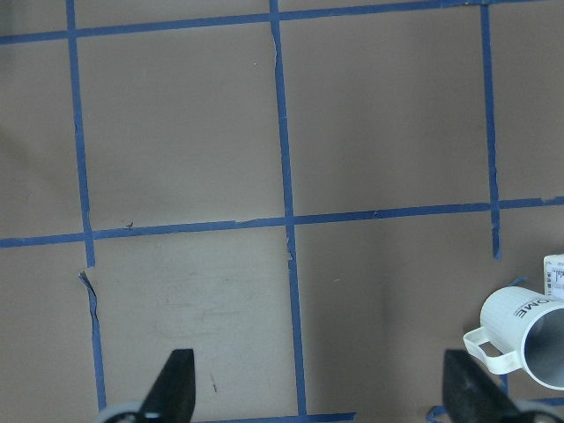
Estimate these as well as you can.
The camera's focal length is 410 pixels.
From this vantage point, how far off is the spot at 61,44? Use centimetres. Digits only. 48.1
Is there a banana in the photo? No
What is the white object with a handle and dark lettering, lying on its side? A mug
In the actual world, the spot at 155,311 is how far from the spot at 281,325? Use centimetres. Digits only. 15.2
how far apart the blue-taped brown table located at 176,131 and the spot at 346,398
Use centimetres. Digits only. 37.7
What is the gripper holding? Nothing
